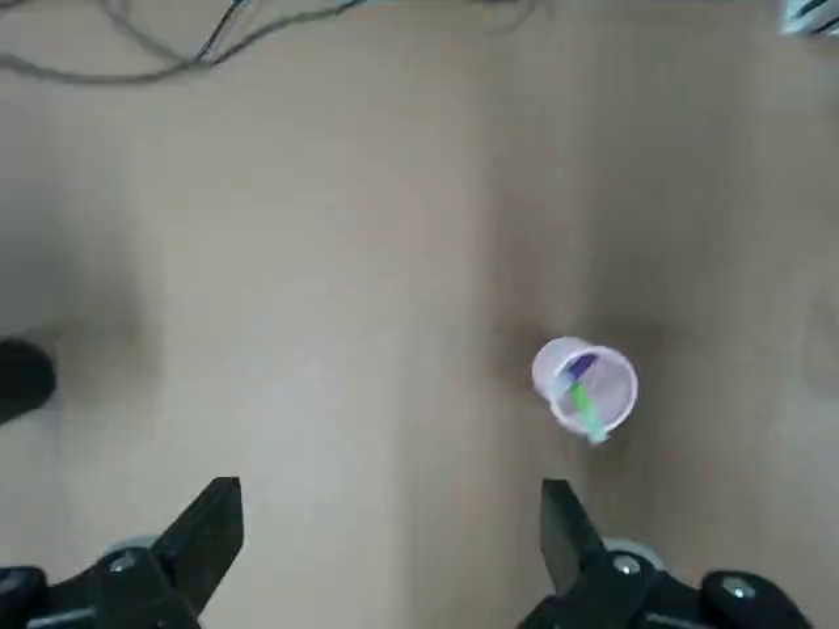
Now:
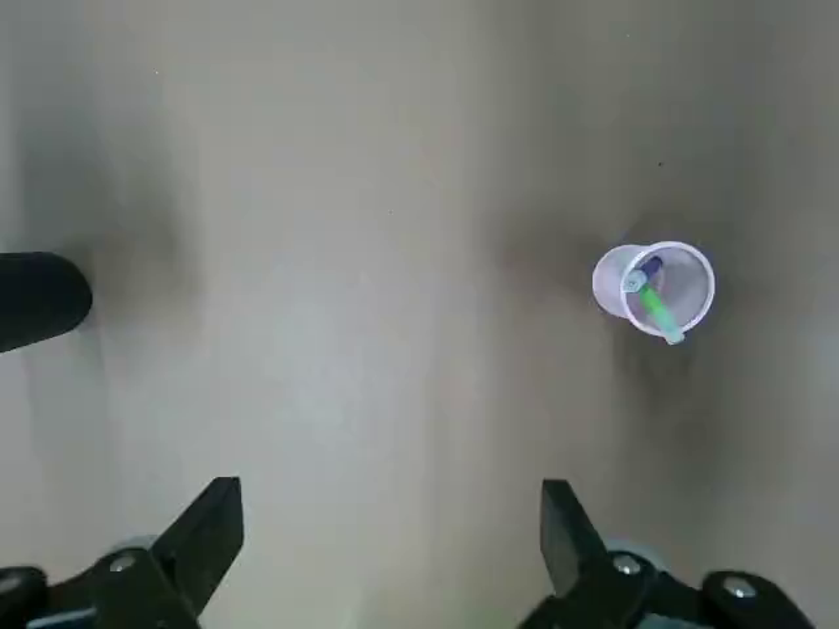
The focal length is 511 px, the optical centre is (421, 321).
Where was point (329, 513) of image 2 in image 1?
[280, 589]
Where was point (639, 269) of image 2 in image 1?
[567, 371]
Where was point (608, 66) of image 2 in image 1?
[545, 176]
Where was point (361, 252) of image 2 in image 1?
[314, 342]
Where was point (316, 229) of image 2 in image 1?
[272, 320]
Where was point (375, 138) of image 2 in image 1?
[328, 237]
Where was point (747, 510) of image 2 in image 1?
hidden
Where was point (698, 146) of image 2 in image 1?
[628, 249]
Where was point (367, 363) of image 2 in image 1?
[318, 446]
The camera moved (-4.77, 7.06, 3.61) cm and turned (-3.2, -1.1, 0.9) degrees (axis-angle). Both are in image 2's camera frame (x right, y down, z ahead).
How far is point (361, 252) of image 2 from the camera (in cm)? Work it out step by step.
In image 1: (314, 342)
Lens distortion: small
Corrected for the turn = (314, 342) rotated by (3.2, 1.1, -0.9) degrees = (324, 315)
Disparity in y = 315 - 252 = 63 px
Pixels from centre = 315 - 321 = -6 px
Depth = (focal length · move down - pixels from centre · move ahead) / disparity = (511 · 7.06 - (-6) · 3.61) / 63 = (3607.66 - (-21.66)) / 63 = 3629.32 / 63 = 57.6 cm
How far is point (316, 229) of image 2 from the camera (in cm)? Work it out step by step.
In image 1: (272, 320)
Lens distortion: small
Corrected for the turn = (272, 320) rotated by (3.2, 1.1, -0.9) degrees = (282, 294)
Disparity in y = 294 - 229 = 65 px
Pixels from centre = 294 - 321 = -27 px
Depth = (focal length · move down - pixels from centre · move ahead) / disparity = (511 · 7.06 - (-27) · 3.61) / 65 = (3607.66 - (-97.47)) / 65 = 3705.13 / 65 = 57.0 cm
